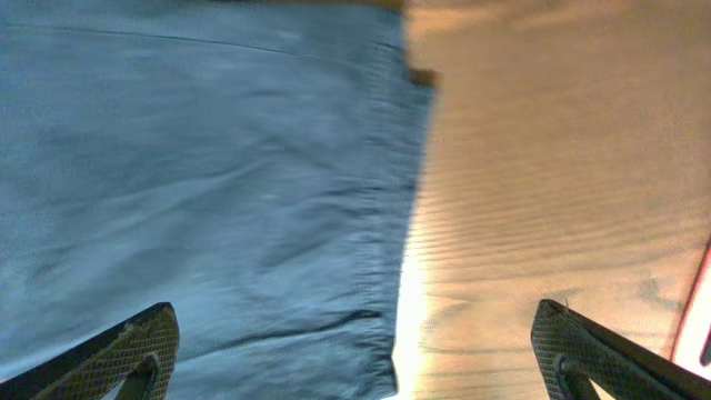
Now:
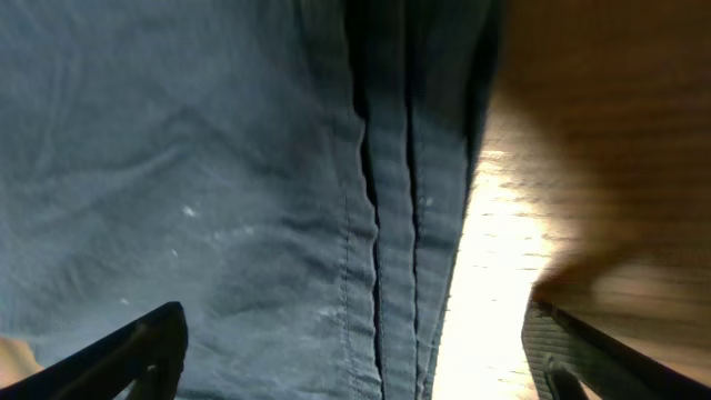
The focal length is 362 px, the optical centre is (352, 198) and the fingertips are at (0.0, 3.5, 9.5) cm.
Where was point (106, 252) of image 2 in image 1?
[187, 237]
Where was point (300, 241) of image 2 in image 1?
[339, 202]
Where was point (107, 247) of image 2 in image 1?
[188, 233]
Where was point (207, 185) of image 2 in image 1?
[282, 178]
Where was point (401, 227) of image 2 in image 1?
[400, 182]
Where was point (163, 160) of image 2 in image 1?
[251, 167]
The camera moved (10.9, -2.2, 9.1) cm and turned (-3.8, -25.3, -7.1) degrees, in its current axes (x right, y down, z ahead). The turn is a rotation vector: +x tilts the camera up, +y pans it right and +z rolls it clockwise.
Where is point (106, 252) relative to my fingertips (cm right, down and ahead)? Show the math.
Same point in image 1: (187, 237)
Lens distortion: small
Corrected for the turn = (187, 237) rotated by (3.8, 25.3, 7.1) degrees = (355, 201)
Disparity in x = 355 − 106 = 249 px
Pixels from centre = 355 − 352 = 3 px
Depth = (focal length × move right − pixels from centre × move ahead) ÷ disparity = (362 × 10.9 − 3 × 9.1) ÷ 249 = (3945.8 − 27.3) ÷ 249 = 3918.5 ÷ 249 = 15.7 cm
Right of the camera = (x − centre x) × depth ÷ focal length = (106 − 352) × 15.7 ÷ 362 = -10.7 cm
Down from the camera = (y − centre y) × depth ÷ focal length = (252 − 198) × 15.7 ÷ 362 = 2.3 cm
From the fingertips = (right, down, depth) − fingertips = (-10.7, 2.3, 15.7) − (0.0, 3.5, 9.5) = (-10.7, -1.2, 6.2) cm
Between the fingers? no
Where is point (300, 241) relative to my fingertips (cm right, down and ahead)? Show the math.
Same point in image 1: (339, 202)
Lens distortion: small
Corrected for the turn = (339, 202) rotated by (3.8, 25.3, 7.1) degrees = (508, 186)
Disparity in x = 508 − 300 = 208 px
Pixels from centre = 508 − 352 = 156 px
Depth = (focal length × move right − pixels from centre × move ahead) ÷ disparity = (362 × 10.9 − 156 × 9.1) ÷ 208 = (3945.8 − 1419.6) ÷ 208 = 2526.2 ÷ 208 = 12.1 cm
Right of the camera = (x − centre x) × depth ÷ focal length = (300 − 352) × 12.1 ÷ 362 = -1.7 cm
Down from the camera = (y − centre y) × depth ÷ focal length = (241 − 198) × 12.1 ÷ 362 = 1.4 cm
From the fingertips = (right, down, depth) − fingertips = (-1.7, 1.4, 12.1) − (0.0, 3.5, 9.5) = (-1.7, -2.1, 2.6) cm
Between the fingers? no
